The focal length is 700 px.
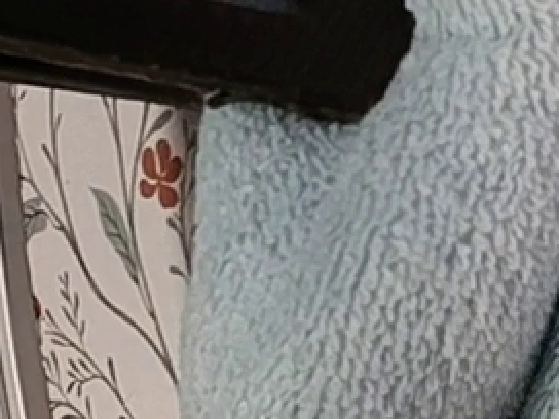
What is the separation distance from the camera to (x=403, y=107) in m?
0.082

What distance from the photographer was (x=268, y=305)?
8.6 cm

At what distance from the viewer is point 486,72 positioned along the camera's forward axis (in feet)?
0.250

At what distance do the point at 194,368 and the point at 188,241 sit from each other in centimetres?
6.5

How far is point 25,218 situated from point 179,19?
0.142 m

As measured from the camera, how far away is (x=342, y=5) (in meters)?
0.083

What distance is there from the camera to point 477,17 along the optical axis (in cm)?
7.7

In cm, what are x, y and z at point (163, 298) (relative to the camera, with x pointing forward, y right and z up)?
(16.2, -2.7, -2.1)

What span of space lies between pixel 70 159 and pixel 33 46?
11.3 centimetres

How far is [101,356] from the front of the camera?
0.178 m

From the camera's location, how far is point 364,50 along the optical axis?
8.4cm

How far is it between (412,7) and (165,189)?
92 mm

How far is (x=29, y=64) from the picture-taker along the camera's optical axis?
0.349 feet

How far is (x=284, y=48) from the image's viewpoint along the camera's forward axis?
82 millimetres

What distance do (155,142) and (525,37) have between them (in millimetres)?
107

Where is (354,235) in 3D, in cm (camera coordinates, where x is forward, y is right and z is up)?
(8.0, 0.9, -0.3)

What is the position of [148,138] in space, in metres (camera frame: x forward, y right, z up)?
(0.166, -0.031, 0.017)
